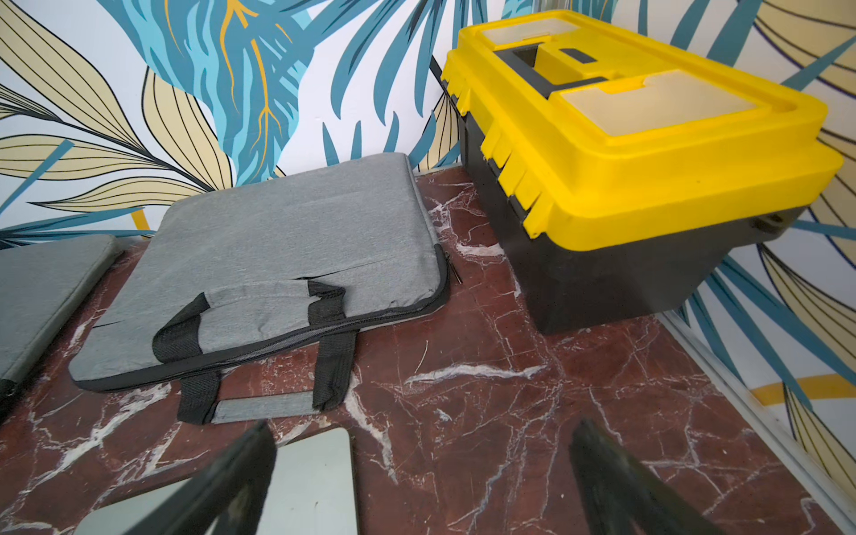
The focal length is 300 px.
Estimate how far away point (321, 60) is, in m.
0.42
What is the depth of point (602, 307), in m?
0.27
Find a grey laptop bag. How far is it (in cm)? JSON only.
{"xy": [281, 264], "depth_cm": 37.0}
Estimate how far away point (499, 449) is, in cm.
24.0
